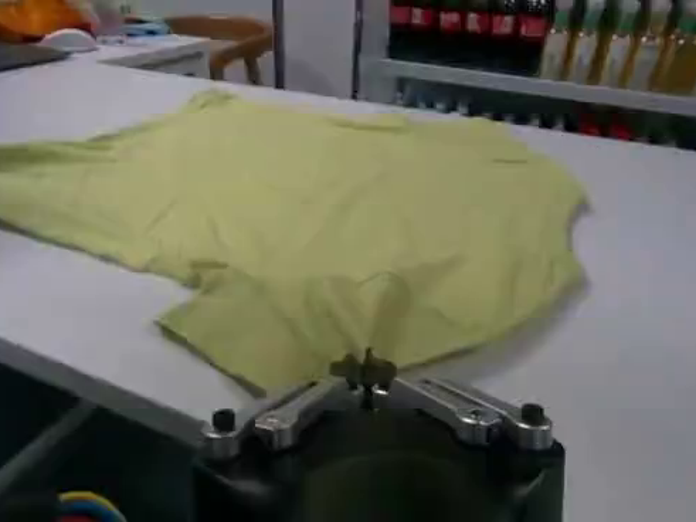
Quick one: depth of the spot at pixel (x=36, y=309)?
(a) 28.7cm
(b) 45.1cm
(a)

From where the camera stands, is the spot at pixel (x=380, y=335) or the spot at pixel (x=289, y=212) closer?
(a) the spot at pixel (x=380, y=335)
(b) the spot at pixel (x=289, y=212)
(a)

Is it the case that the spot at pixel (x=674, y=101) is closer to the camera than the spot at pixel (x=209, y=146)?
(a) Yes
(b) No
(b)

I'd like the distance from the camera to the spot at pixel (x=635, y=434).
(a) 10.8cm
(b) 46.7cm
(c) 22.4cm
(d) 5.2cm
(c)

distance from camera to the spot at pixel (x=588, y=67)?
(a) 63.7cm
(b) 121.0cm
(b)

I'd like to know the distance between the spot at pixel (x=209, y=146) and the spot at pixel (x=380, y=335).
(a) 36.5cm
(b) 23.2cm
(a)

